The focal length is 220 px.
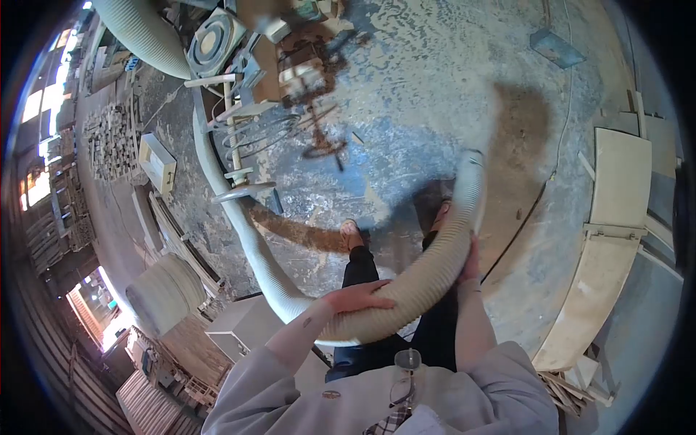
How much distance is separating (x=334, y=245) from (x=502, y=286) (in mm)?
1105

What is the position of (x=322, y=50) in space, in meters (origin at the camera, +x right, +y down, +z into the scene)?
(-0.142, -0.876, 0.910)

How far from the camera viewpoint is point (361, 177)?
112.7 centimetres

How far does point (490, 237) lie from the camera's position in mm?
1016

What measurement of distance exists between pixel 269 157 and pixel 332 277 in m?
0.861

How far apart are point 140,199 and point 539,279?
3716 millimetres

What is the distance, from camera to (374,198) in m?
1.156

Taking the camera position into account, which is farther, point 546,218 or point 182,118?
point 182,118

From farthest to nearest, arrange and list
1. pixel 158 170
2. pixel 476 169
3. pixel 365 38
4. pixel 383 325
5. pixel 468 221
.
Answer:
pixel 158 170, pixel 365 38, pixel 476 169, pixel 468 221, pixel 383 325

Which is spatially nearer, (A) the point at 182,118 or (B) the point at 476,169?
(B) the point at 476,169

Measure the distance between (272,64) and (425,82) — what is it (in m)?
0.691

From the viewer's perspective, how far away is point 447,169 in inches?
39.38

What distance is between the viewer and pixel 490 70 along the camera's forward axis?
74.6 centimetres

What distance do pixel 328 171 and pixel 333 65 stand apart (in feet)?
1.865

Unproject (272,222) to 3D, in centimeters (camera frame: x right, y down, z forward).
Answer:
(-49.6, 2.3, 138.1)

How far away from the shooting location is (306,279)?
1511 mm

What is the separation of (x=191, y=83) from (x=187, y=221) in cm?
164.6

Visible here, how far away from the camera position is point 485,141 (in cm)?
88.6

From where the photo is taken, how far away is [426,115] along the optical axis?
0.927 meters

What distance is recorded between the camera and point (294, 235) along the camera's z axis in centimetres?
138.1

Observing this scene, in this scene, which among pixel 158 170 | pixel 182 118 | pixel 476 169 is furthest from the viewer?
pixel 158 170

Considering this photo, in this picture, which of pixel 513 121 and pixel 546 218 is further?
pixel 546 218

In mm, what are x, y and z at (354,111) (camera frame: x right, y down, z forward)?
(23, -530, 1012)
